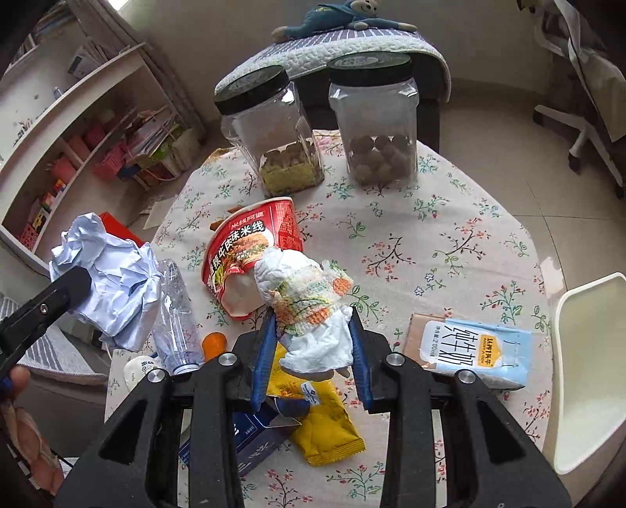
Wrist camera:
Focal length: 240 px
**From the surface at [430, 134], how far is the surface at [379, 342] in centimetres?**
Roughly 58.1 centimeters in a straight line.

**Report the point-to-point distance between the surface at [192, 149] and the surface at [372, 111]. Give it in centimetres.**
My estimate is 115.5 centimeters.

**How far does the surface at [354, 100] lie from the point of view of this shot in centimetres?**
Roughly 20.0 centimeters from the viewpoint.

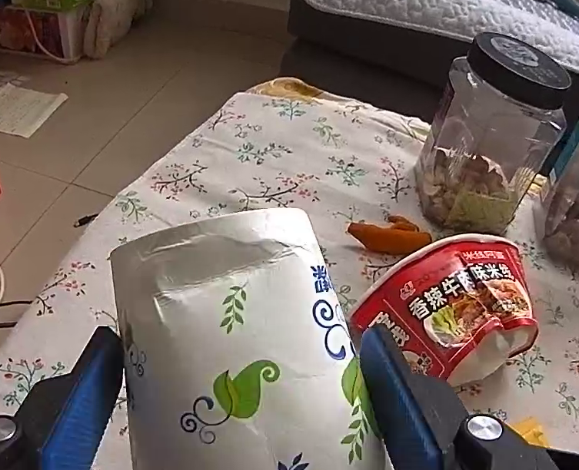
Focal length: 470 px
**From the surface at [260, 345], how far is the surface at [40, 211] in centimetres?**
Roughly 72.9 centimeters in a straight line.

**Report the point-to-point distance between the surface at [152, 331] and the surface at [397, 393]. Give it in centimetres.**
My estimate is 5.2 centimeters.

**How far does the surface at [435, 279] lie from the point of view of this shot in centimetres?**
Roughly 30.8 centimeters from the viewpoint.

